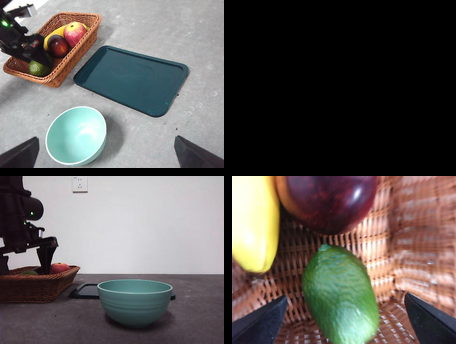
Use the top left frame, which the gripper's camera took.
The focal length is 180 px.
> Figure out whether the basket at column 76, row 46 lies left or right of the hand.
Left
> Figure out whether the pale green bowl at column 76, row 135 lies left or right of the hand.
Left
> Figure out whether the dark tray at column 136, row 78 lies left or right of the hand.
Right
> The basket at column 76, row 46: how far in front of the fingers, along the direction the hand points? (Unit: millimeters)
419 mm
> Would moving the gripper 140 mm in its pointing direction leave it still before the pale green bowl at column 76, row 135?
Yes
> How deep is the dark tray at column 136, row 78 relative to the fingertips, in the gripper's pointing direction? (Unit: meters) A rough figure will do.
0.35 m
